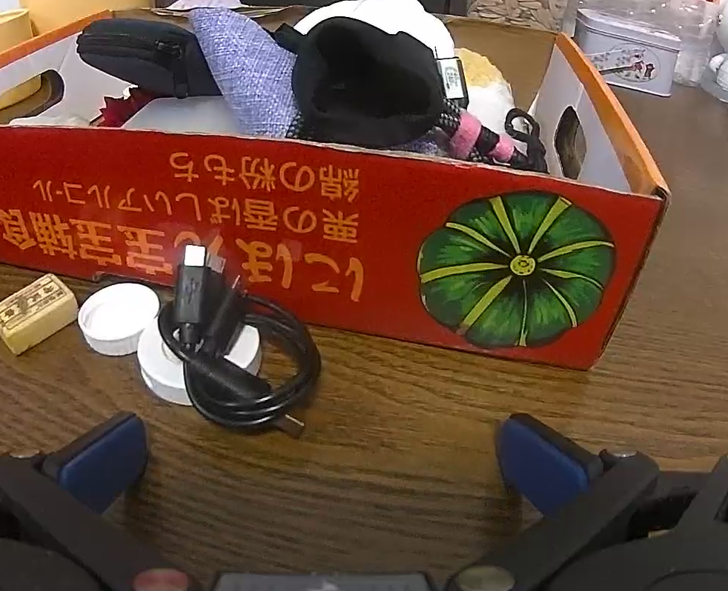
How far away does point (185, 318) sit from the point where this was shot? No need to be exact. About 16 cm
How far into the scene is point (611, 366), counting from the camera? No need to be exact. About 19 cm
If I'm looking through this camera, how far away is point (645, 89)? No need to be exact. About 48 cm
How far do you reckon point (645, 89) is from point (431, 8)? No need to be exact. About 23 cm
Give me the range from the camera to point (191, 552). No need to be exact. About 13 cm
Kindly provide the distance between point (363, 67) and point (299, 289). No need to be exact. About 8 cm
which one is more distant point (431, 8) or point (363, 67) Point (431, 8)
